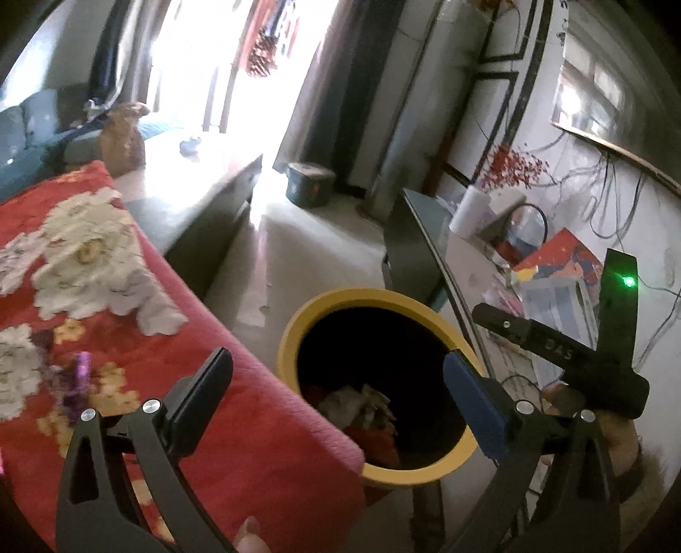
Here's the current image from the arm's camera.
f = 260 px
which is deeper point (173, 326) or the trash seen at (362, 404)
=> the trash seen at (362, 404)
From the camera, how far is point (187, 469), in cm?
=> ~10.1 cm
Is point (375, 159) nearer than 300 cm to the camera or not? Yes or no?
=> yes
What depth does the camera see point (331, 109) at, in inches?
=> ~60.6 in
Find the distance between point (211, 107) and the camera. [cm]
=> ~172.2 cm
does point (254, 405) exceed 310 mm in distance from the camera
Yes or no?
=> no
